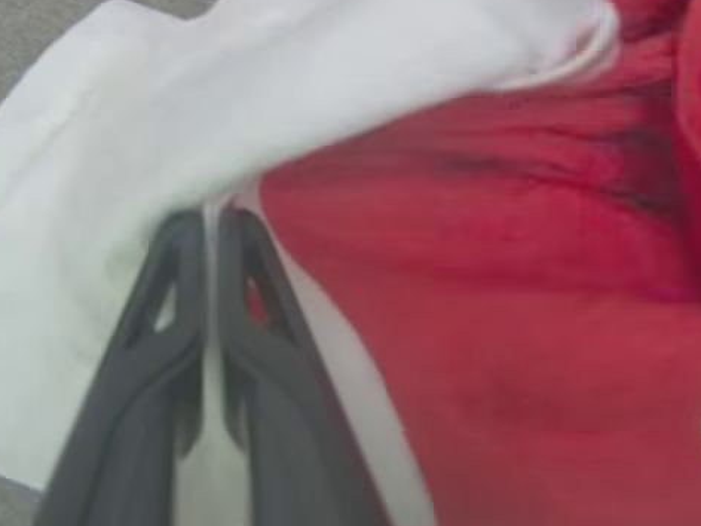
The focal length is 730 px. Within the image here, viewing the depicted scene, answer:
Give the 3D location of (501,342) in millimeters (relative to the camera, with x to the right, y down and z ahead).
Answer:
(25, 13, 134)

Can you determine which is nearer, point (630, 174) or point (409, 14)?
point (409, 14)

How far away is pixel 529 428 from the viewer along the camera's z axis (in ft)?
0.445

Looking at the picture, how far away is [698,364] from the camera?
0.131 m

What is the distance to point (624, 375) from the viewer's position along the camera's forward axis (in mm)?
130

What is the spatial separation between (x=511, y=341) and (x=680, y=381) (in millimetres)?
27

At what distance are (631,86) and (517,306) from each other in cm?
5.1

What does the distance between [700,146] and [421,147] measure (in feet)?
0.161

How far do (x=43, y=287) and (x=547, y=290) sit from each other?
11.6 centimetres

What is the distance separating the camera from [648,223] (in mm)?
148

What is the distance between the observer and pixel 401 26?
99 mm

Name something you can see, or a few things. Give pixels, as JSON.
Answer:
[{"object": "white sleeve", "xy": [186, 103]}]

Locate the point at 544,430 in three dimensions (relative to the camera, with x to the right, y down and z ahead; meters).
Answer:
(0.033, 0.028, 0.136)

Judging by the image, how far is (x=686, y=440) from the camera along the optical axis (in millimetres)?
138

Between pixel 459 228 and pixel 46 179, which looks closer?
pixel 459 228

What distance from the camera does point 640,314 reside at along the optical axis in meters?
0.134

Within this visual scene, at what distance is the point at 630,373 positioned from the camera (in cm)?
13.0
